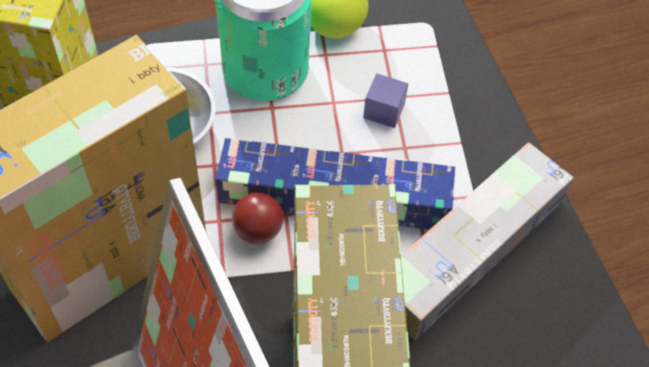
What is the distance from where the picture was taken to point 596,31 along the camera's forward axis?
6.462ft

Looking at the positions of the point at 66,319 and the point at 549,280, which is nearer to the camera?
the point at 66,319

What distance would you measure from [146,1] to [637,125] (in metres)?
1.000

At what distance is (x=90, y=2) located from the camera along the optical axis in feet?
6.451

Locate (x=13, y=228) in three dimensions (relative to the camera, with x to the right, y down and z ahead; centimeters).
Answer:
(-20.1, 2.9, 62.8)

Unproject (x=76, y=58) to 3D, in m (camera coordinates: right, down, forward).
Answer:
(-0.198, -0.100, 0.775)

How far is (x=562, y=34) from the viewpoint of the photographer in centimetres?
196.3

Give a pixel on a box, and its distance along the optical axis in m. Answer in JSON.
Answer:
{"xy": [320, 167], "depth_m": 0.814}

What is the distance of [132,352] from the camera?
75.2 cm

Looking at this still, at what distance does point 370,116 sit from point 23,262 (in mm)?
350

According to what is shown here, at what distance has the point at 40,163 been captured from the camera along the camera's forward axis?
61.2 cm

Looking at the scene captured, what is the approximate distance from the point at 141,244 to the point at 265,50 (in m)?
0.200

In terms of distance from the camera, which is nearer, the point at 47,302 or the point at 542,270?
the point at 47,302

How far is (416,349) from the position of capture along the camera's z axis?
0.774 meters

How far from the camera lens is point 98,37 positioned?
1.918 meters

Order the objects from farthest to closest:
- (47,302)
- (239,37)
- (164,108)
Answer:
(239,37) → (47,302) → (164,108)

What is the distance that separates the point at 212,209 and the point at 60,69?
6.94 inches

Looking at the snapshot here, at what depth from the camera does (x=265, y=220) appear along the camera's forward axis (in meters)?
0.786
